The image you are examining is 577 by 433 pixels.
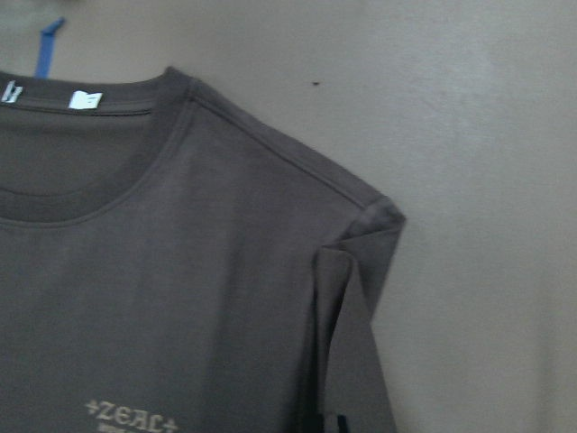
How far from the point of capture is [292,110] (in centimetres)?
25.8

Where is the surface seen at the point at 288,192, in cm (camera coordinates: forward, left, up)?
(24.9, 0.1, 1.3)

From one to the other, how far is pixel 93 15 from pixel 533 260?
31.6 centimetres

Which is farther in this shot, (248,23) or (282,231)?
(248,23)

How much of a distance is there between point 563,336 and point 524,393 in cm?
3.7

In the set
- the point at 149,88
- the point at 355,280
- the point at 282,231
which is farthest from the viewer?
the point at 149,88

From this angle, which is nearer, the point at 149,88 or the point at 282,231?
the point at 282,231

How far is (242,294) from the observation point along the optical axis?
242mm

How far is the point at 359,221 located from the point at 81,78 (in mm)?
205

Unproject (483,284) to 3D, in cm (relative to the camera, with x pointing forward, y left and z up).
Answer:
(22.9, -10.6, -3.8)

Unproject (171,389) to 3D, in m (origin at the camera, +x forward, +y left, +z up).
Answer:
(0.236, 0.067, -0.099)

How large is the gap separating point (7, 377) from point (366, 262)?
22.2 cm

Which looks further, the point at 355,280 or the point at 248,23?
the point at 248,23

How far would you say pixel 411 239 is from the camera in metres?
0.237

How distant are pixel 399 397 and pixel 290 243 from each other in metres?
0.102

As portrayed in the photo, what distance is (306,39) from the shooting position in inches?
10.43

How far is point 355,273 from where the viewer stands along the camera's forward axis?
0.745 ft

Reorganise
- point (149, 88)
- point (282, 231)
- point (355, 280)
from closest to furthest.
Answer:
point (355, 280) → point (282, 231) → point (149, 88)

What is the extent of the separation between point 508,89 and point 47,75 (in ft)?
0.968

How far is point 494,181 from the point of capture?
0.780 ft

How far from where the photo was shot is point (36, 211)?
263 millimetres

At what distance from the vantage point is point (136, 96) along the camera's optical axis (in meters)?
0.270

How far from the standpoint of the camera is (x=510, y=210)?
0.234 metres
